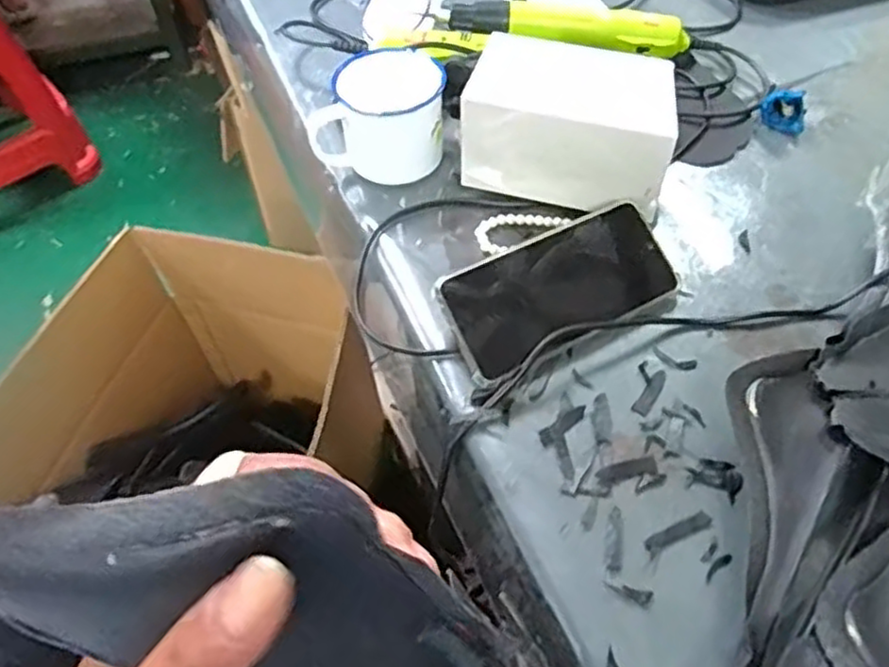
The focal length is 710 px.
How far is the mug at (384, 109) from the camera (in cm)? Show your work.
Edges: (304, 121), (442, 120)
Real size ≈ 11.2 cm
Size in the image = √((442 − 304)² + (121 − 120)²) = 138 px
Depth = focal length × real size ÷ size in the image = 710 × 11.2 ÷ 138 = 57.6 cm
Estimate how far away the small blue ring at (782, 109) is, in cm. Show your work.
Edges: (783, 88), (783, 134)
Real size ≈ 4.2 cm
Size in the image = 134 − 88 = 46 px
Depth = focal length × real size ÷ size in the image = 710 × 4.2 ÷ 46 = 64.8 cm
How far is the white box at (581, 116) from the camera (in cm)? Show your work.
Edges: (459, 108), (677, 143)
Real size ≈ 17.5 cm
Size in the image = √((677 − 459)² + (143 − 108)²) = 221 px
Depth = focal length × real size ÷ size in the image = 710 × 17.5 ÷ 221 = 56.2 cm
